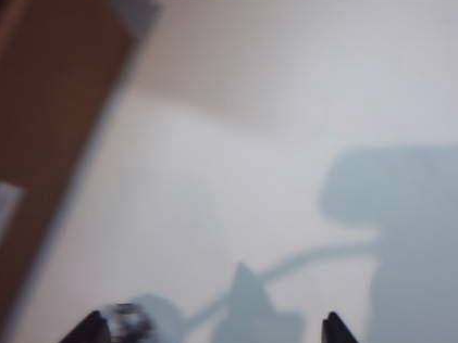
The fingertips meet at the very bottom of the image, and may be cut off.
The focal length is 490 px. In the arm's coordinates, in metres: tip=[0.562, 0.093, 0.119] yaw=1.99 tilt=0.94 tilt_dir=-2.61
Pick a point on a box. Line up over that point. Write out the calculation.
Box: pixel (17, 46)
Where the gripper would land: (273, 335)
Gap right in the image ≈ -0.073 m
Gap up in the image ≈ 0.082 m
Image right, in the arm's axes = (cos(yaw), sin(yaw)) = (cos(1.99), sin(1.99)) = (-0.407, 0.913)
Image up, in the arm's axes = (-sin(yaw), cos(yaw)) = (-0.913, -0.407)
Move = gap right * image right + gap up * image up = -0.073 * (-0.407, 0.913) + 0.082 * (-0.913, -0.407) = (-0.045, -0.100) m
Goal = tip + move = (0.562, 0.093) + (-0.045, -0.100) = (0.517, -0.007) m
Distance to move = sqrt((-0.045)^2 + (-0.100)^2) = 0.110 m
Lined up before the move (within 0.02 m)? 0.110 >= 0.02, so no
